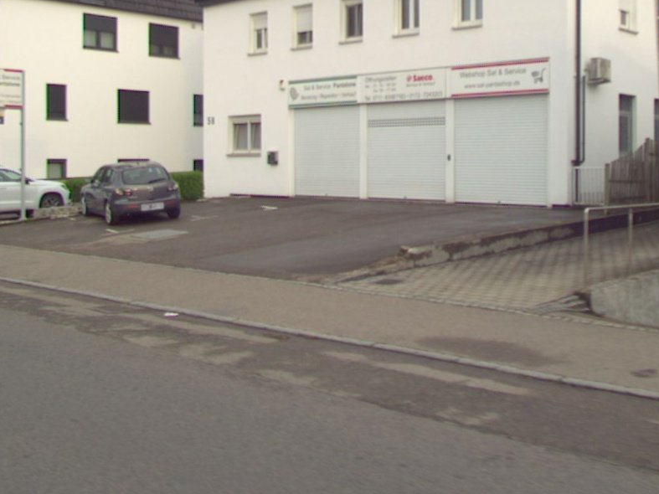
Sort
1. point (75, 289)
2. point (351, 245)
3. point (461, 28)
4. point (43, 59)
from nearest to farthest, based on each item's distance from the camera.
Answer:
1. point (75, 289)
2. point (351, 245)
3. point (461, 28)
4. point (43, 59)

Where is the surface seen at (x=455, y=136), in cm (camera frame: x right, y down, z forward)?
(342, -290, 2216)

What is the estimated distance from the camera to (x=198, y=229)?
62.6 ft

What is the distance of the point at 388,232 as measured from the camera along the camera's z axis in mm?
16891

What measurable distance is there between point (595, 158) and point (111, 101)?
67.0 ft

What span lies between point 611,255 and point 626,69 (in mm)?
10122

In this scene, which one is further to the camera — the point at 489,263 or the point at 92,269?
the point at 92,269

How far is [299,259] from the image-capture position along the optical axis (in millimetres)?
13785

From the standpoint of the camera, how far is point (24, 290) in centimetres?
1238

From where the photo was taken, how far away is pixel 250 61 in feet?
90.1

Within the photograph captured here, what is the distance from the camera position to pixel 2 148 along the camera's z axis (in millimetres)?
30720

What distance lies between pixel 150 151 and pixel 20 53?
6576 millimetres

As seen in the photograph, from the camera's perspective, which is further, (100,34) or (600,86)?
(100,34)

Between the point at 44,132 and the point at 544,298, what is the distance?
85.4 feet

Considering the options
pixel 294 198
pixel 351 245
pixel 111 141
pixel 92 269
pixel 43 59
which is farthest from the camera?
pixel 111 141

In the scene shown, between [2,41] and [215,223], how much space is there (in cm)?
1504

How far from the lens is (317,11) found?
25.1m

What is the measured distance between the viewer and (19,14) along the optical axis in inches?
1209

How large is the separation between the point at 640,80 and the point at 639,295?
1380 cm

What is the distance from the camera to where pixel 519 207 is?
824 inches

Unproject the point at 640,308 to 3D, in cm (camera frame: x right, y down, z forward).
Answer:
(398, 76, 1062)

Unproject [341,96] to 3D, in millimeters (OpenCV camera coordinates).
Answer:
(363, -4379, 24761)

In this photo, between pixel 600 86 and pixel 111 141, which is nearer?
pixel 600 86
